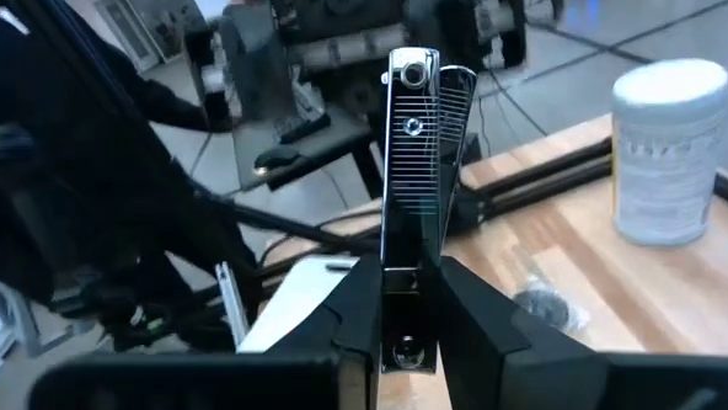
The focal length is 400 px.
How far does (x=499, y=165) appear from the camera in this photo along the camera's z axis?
0.78 metres

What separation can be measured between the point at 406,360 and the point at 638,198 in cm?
52.4

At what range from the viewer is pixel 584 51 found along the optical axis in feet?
10.38

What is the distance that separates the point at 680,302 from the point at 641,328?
0.195 feet

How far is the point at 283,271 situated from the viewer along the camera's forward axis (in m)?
0.74

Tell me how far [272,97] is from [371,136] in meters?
0.80

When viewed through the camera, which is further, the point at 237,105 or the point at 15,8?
the point at 15,8

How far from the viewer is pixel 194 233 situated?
62.4 centimetres

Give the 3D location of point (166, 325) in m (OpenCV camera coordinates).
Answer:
(-0.362, 0.221, 0.739)

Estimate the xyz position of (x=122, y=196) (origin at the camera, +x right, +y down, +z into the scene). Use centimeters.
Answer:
(-62.4, -2.2, 104.2)

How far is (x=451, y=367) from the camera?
0.09 metres

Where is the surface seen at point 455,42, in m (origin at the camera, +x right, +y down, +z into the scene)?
(0.054, -0.095, 0.233)

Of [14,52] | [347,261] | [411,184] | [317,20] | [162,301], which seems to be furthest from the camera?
[14,52]

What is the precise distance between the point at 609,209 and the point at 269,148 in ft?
2.58

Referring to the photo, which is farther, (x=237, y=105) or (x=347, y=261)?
(x=347, y=261)

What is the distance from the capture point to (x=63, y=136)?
94.0 centimetres

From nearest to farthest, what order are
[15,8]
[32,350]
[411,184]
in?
[411,184]
[15,8]
[32,350]

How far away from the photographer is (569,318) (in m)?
0.49

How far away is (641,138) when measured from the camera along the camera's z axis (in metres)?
0.45

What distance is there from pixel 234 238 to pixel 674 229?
0.63m

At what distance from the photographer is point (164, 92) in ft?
4.05

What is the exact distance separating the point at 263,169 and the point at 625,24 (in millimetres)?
3654

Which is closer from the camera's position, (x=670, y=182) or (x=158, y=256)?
(x=670, y=182)
